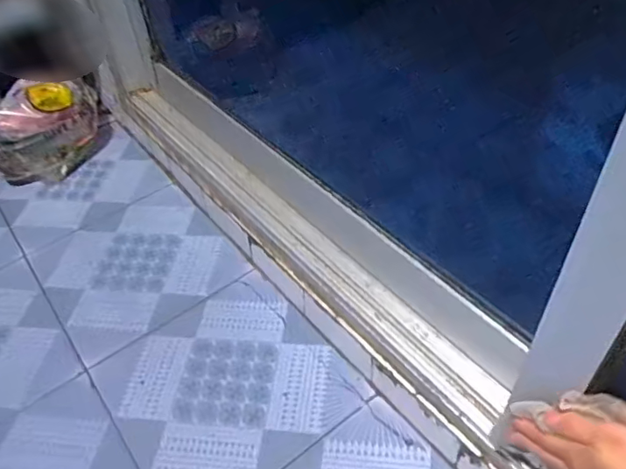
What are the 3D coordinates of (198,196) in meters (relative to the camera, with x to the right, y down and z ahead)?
(-0.217, -0.072, 1.026)

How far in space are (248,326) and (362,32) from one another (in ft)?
2.731

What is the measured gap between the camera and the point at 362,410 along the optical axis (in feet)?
2.345

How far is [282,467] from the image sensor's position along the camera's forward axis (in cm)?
67.3

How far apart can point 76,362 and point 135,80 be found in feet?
1.904

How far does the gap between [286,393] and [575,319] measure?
437 millimetres

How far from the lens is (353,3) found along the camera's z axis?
4.423 ft

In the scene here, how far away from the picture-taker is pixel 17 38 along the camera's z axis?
3.689 ft

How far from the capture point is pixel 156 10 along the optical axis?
46.69 inches

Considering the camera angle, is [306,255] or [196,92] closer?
[306,255]

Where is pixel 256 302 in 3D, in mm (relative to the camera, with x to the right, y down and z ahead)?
(-89, 107, 853)

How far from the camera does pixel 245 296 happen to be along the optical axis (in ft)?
2.832

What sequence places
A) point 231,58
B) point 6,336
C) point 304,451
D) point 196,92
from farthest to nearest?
point 231,58 > point 196,92 > point 6,336 > point 304,451

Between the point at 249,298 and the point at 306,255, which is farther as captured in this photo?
the point at 249,298

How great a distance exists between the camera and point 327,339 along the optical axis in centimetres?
79.9

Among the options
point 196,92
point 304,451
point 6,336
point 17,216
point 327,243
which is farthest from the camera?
point 17,216

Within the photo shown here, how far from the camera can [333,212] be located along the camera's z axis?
732 millimetres

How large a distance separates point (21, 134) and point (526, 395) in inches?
40.25

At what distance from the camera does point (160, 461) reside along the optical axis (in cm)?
68.7

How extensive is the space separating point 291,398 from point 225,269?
0.866ft

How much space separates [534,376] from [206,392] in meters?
0.450

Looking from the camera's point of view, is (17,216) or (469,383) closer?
(469,383)

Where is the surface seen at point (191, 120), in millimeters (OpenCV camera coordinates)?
(-225, -211, 1003)
